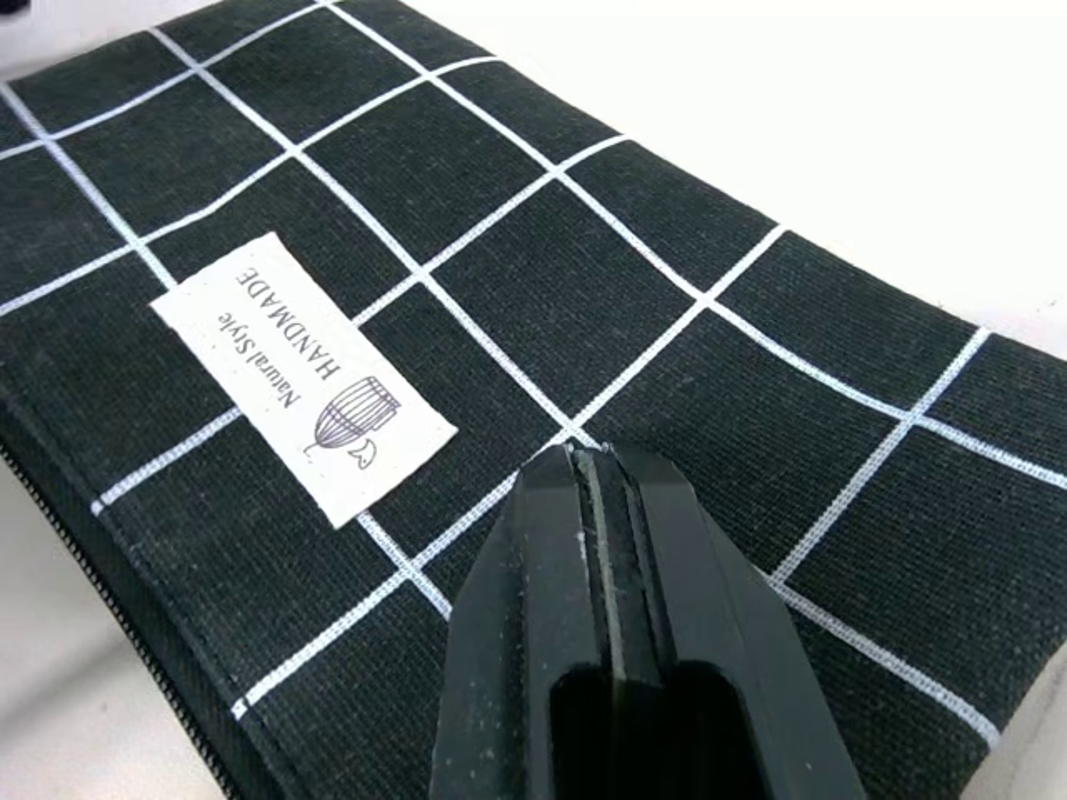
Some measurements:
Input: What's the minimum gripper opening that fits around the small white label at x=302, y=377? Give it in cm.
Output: approx. 2.3 cm
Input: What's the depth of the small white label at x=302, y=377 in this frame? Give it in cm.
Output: approx. 10.9 cm
